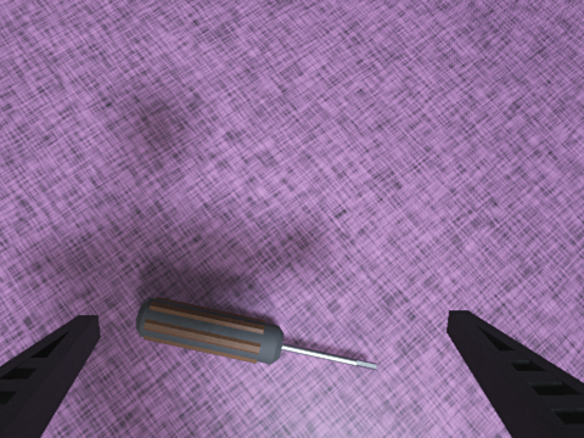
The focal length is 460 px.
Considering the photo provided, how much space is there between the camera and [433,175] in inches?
10.36

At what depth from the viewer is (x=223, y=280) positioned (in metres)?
0.235

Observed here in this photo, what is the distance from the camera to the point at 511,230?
0.849ft

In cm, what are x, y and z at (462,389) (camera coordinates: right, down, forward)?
(8.5, 8.5, 23.3)

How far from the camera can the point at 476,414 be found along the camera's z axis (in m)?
0.230

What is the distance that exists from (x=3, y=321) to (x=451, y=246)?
0.231 m

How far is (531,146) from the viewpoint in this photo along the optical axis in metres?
0.275

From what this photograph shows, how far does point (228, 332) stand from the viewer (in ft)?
0.689

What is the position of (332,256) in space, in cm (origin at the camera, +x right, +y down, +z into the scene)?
(2.1, 2.0, 24.4)

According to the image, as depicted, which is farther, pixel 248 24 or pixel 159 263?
pixel 248 24

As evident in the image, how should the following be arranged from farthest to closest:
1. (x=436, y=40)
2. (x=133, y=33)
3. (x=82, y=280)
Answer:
(x=436, y=40)
(x=133, y=33)
(x=82, y=280)

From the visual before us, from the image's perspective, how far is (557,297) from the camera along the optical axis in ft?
0.823

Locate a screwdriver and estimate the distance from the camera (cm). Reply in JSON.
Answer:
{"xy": [222, 333], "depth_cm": 20.9}

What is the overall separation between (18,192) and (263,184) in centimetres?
12.7

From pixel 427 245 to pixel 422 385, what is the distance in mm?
72

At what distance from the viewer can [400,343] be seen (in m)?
0.236

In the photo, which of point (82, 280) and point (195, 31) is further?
point (195, 31)

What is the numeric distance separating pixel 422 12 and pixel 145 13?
0.562ft
